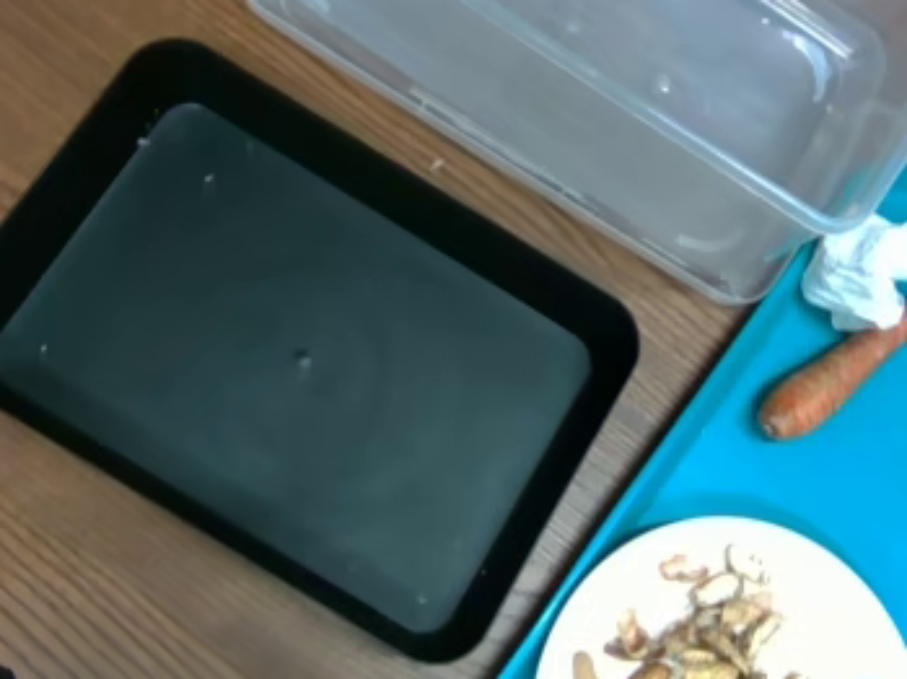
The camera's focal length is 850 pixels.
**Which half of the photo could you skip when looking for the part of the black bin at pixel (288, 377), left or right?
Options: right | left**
right

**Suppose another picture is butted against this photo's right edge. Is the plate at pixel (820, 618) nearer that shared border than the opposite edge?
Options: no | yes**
yes

